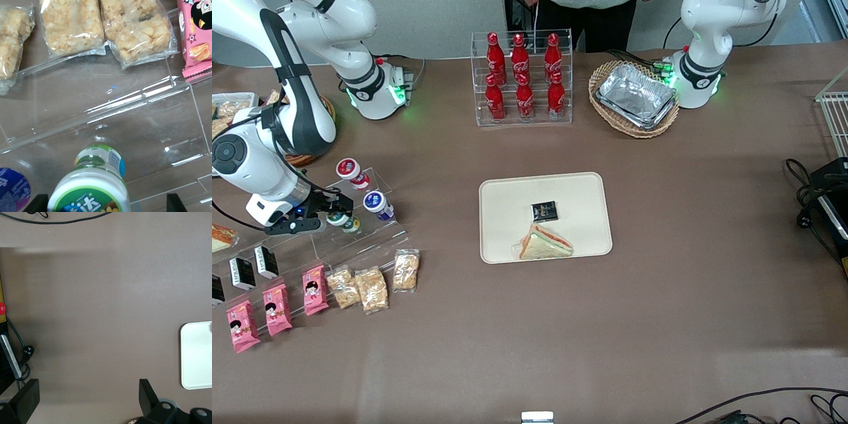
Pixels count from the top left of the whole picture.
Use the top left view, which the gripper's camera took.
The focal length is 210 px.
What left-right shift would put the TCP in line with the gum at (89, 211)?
1.2 cm to the left.
